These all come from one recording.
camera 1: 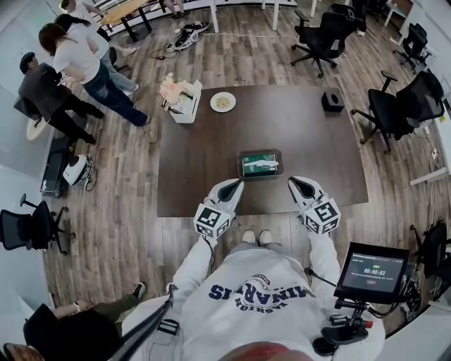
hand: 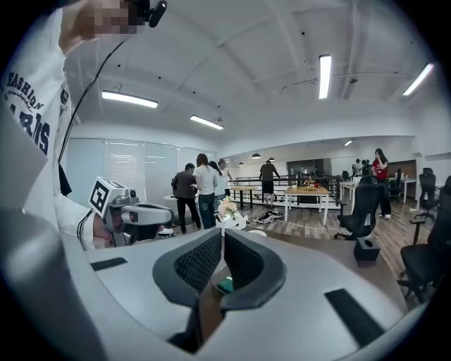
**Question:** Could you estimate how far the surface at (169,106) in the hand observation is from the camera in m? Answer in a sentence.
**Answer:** The surface at (169,106) in the hand observation sits 2.9 meters from the camera.

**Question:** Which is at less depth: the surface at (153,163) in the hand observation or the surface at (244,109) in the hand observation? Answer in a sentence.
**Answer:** Comparing how far the surface at (153,163) in the hand observation and the surface at (244,109) in the hand observation are from the camera, the nearer is the surface at (153,163) in the hand observation.

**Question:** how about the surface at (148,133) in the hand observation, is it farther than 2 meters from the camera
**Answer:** Yes.

